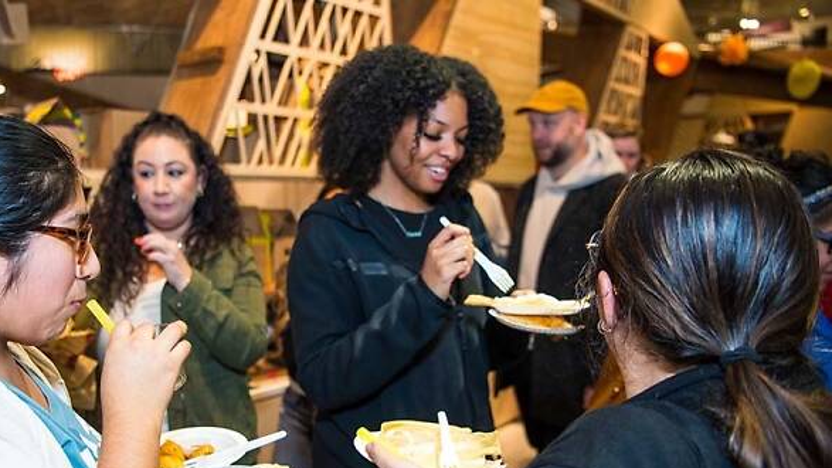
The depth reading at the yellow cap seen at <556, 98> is 3.49 metres.
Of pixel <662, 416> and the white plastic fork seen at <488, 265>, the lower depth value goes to pixel <662, 416>.
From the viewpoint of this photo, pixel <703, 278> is 1.27 metres away.
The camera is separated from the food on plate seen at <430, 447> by 1.72 metres.
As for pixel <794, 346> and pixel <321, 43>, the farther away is pixel <321, 43>.
